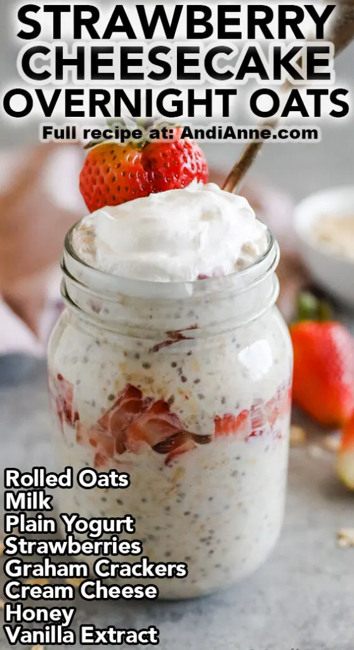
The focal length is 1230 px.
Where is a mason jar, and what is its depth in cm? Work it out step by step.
Position in the image: (178, 413)
Opposite edges: (72, 228), (222, 588)
Span in pixels = sqrt((222 - 72)**2 + (588 - 228)**2) = 390 px
Physical span ~ 13.1 cm
Depth = focal length * physical span / span in pixels = 1230 * 13.1 / 390 = 41.3 cm
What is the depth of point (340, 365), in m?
0.55
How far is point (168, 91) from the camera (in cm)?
45.2
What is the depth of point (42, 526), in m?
0.47
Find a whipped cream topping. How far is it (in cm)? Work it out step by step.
Position in the image: (172, 235)
Opposite edges: (73, 243), (266, 229)
Span in pixels = sqrt((266 - 73)**2 + (243 - 229)**2) = 194 px
Physical span ~ 6.3 cm
Depth = focal length * physical span / span in pixels = 1230 * 6.3 / 194 = 39.9 cm
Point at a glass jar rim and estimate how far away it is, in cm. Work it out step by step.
Position in the image: (166, 287)
Opposite edges: (65, 273), (273, 271)
Span in pixels = sqrt((273 - 65)**2 + (273 - 271)**2) = 208 px
Physical span ~ 6.8 cm
Depth = focal length * physical span / span in pixels = 1230 * 6.8 / 208 = 40.2 cm
